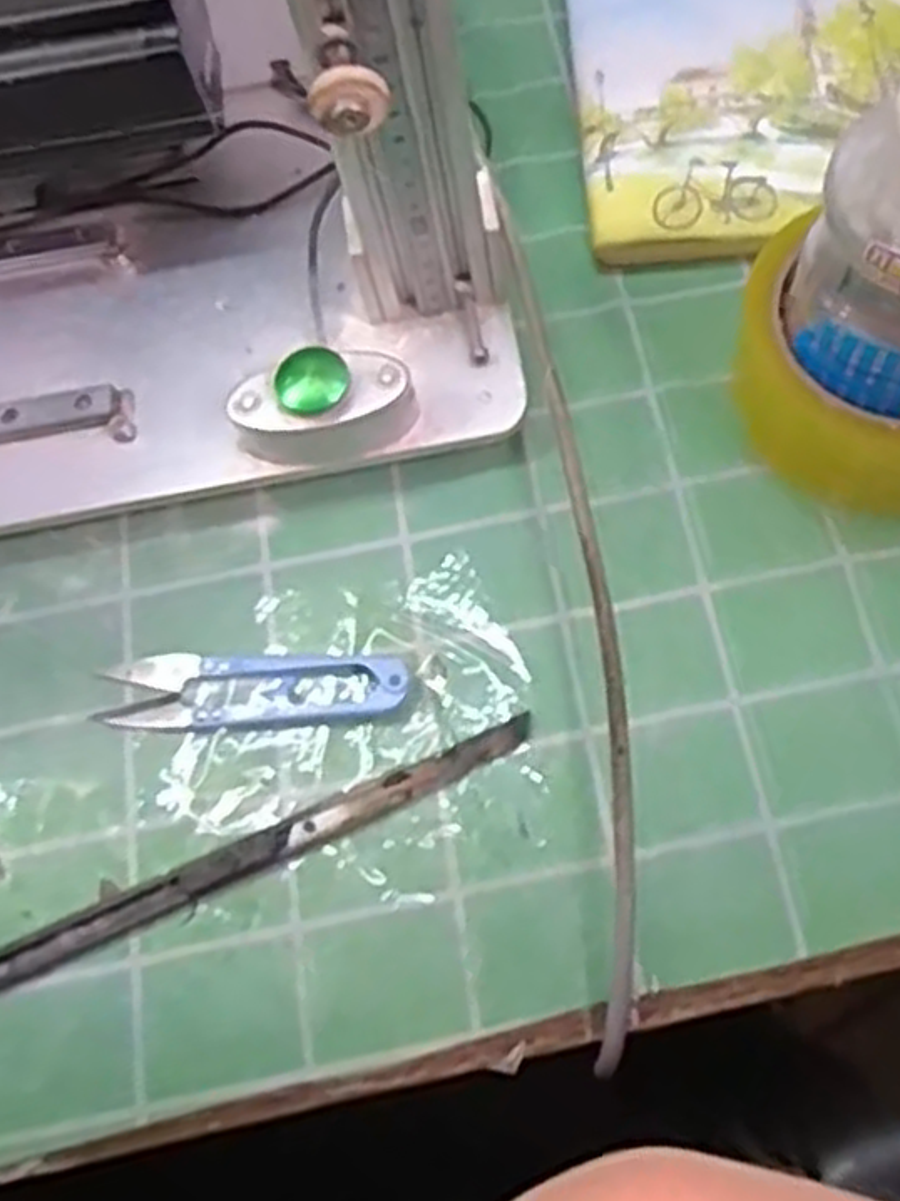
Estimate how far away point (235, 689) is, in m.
0.35
